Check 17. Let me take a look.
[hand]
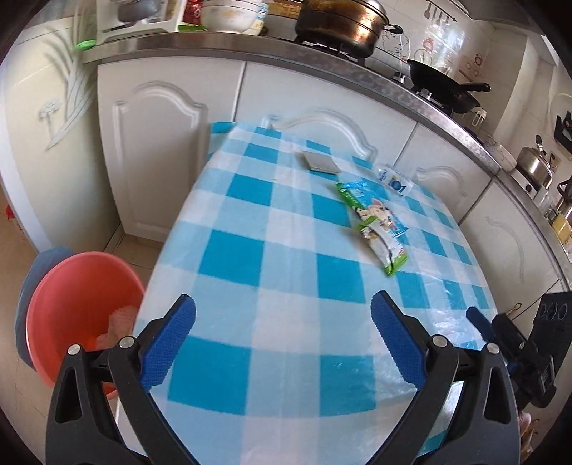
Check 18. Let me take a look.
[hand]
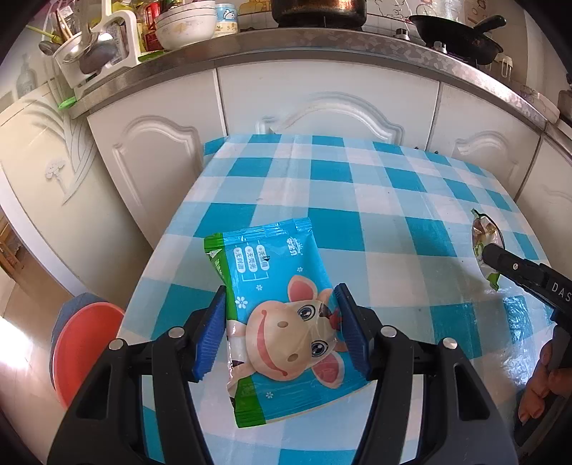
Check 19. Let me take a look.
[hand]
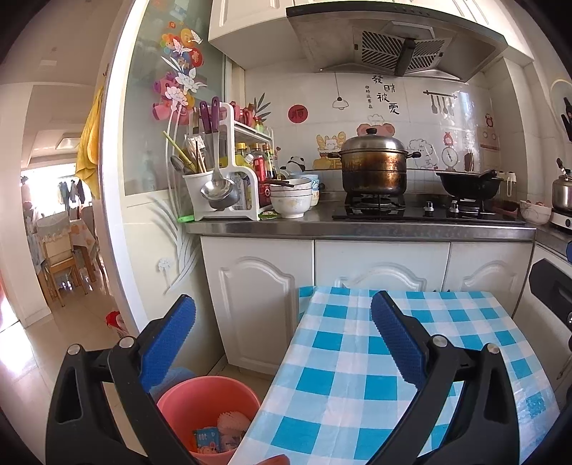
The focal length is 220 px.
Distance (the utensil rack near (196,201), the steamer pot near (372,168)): 57.8 centimeters
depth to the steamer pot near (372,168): 66.0 centimeters
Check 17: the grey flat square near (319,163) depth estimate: 37.4 centimeters
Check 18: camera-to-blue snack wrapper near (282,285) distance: 11.9 centimeters
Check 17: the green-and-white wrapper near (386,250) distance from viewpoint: 24.8 centimeters
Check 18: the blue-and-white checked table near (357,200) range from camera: 24.4 centimeters
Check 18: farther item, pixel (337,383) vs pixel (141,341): Pixel (141,341)
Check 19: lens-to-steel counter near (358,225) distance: 54.4 centimeters
